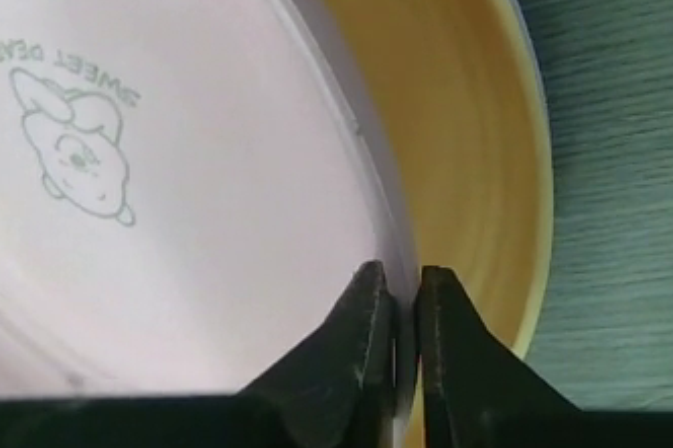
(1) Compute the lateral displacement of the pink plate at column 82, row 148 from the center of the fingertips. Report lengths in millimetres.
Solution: 73 mm to the left, roughly.
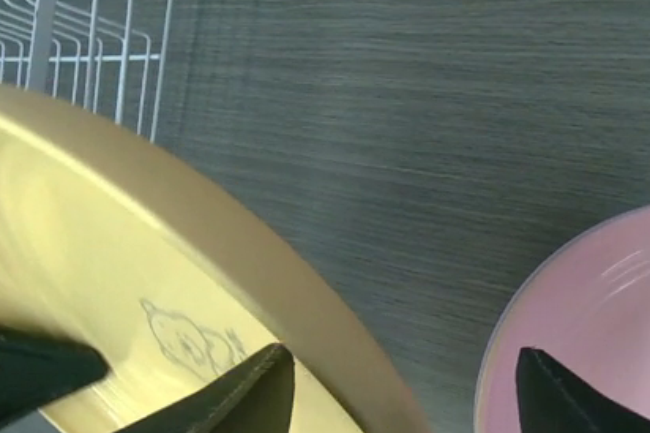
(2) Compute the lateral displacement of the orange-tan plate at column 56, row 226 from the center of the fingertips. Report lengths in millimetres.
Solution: 105 mm to the left, roughly.
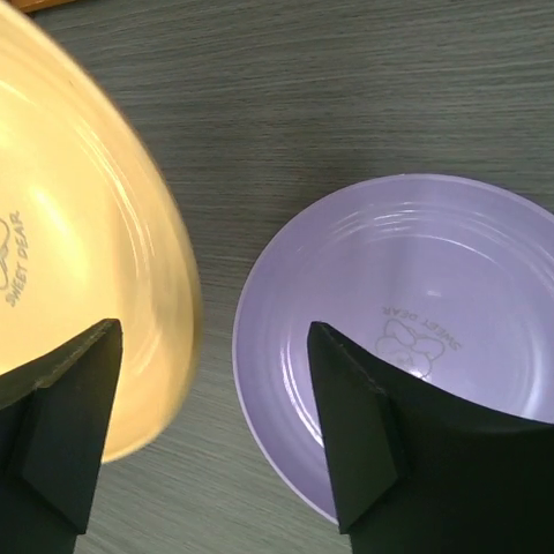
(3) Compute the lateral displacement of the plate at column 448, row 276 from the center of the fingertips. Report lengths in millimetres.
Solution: 124 mm to the right, roughly.
